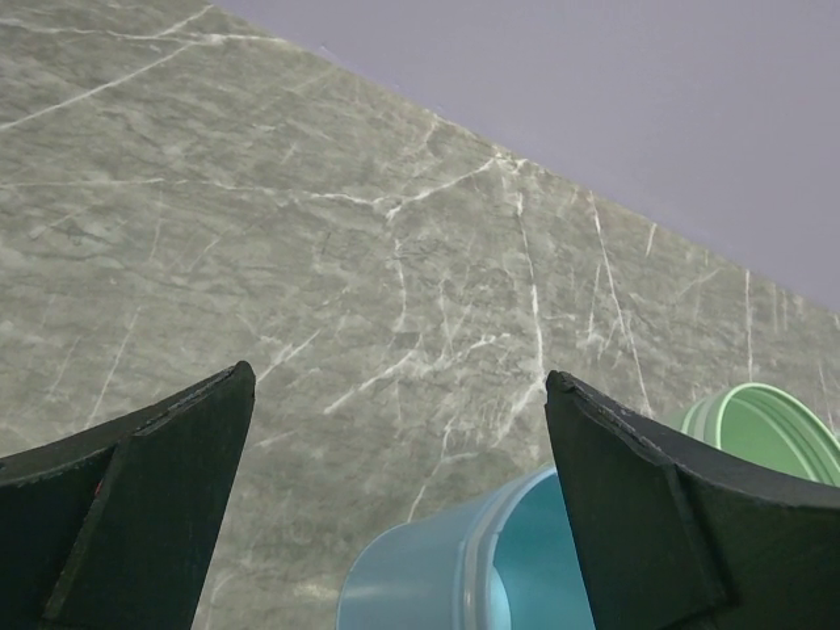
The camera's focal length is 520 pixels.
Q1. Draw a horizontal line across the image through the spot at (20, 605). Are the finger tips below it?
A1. no

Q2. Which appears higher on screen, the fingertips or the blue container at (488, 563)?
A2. the fingertips

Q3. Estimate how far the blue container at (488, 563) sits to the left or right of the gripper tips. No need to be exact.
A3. 3 centimetres right

